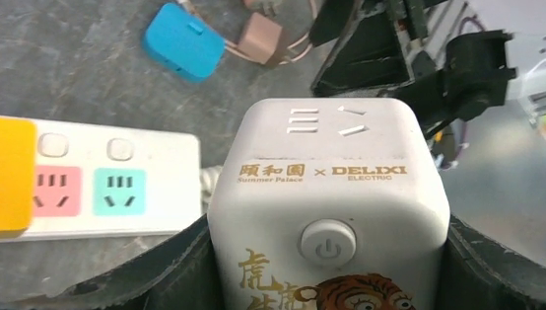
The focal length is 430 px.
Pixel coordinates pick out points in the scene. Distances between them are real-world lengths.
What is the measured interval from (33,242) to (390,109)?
11.13 inches

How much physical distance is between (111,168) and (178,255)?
24.8 centimetres

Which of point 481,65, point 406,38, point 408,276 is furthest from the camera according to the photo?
point 481,65

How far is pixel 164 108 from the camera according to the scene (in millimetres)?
389

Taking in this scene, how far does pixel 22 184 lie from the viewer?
0.794 feet

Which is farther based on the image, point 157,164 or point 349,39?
point 157,164

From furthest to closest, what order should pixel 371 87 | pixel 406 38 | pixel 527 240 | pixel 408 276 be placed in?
pixel 527 240 → pixel 371 87 → pixel 406 38 → pixel 408 276

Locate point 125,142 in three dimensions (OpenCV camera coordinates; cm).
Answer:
(-10.7, -0.9, 33.4)

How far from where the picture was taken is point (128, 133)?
0.337 metres

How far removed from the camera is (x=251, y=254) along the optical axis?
0.342ft

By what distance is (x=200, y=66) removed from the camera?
0.398 meters

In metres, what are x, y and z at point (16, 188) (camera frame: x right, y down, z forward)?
(-0.131, 0.017, 0.240)

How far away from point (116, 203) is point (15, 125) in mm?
93

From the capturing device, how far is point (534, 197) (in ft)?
2.257

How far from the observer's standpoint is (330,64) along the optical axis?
31.6 cm

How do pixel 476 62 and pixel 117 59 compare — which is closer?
pixel 117 59

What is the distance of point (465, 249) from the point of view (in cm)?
8.9

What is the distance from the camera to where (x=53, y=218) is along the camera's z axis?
0.983 feet

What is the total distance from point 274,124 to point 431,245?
56mm

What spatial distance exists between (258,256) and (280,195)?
0.017 m

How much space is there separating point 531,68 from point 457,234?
1.342ft

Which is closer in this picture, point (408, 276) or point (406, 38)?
point (408, 276)

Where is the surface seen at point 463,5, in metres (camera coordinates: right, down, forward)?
(0.342, -0.269, 0.720)
